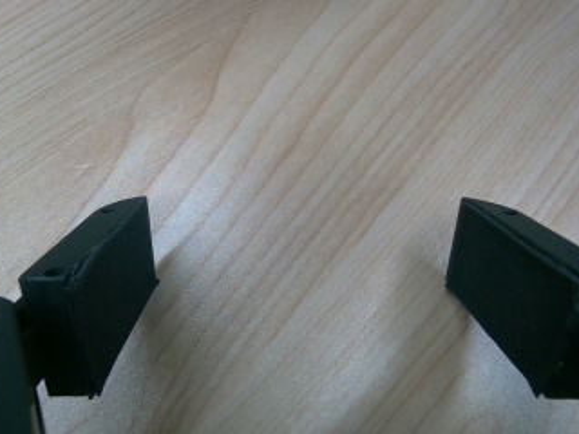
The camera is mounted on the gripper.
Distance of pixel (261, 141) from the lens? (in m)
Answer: 0.122
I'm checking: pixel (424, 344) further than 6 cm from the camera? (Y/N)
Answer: Y.
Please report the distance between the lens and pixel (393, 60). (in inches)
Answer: 5.5
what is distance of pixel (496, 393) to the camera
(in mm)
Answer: 94
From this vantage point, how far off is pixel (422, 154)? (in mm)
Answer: 123
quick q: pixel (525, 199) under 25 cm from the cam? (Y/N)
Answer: Y.
